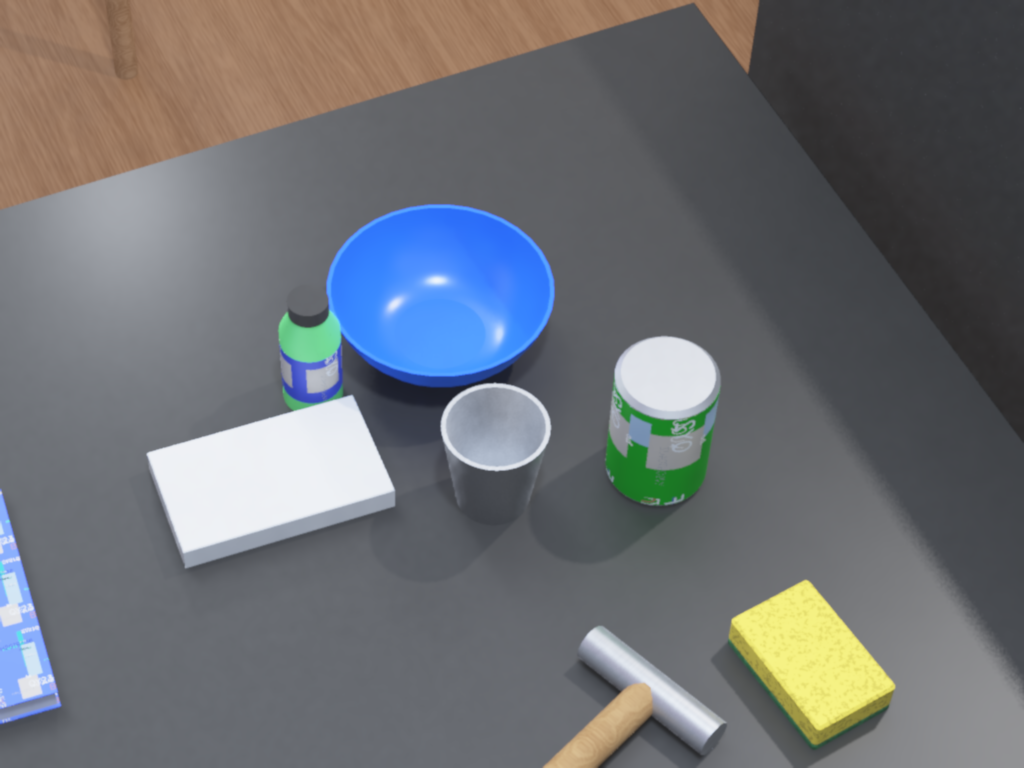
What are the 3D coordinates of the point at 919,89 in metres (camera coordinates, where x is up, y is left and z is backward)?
(0.236, -0.327, -1.837)

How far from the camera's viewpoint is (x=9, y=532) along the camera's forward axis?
160.2 cm

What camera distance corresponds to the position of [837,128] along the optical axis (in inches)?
78.38

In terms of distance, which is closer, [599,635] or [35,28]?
[599,635]

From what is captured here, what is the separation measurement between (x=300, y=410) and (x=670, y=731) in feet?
1.194

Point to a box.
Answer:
(270,480)

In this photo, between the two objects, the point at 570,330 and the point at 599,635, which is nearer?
the point at 599,635

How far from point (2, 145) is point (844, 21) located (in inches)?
46.14

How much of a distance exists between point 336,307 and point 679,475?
28.9 centimetres

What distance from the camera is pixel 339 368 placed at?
5.508 ft

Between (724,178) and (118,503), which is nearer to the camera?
(118,503)

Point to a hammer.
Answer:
(634, 705)

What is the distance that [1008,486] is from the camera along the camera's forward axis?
5.507 ft

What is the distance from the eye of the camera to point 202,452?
164.9 cm

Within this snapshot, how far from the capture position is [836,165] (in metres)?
2.015

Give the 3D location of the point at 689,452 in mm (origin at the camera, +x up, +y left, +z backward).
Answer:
(-48, -125, -1610)

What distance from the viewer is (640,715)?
1525 millimetres

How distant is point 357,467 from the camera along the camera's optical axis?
5.397 ft

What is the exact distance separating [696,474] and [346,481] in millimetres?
251
